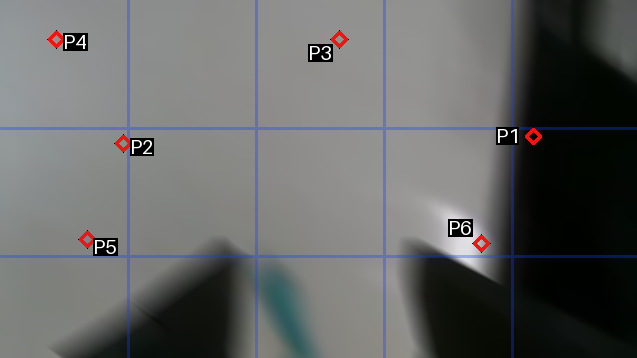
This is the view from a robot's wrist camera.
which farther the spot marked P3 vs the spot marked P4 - The spot marked P3
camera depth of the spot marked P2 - 21.7 centimeters
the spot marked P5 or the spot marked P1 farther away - The spot marked P1
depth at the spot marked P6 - 32.5 centimeters
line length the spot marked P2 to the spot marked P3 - 13.4 centimeters
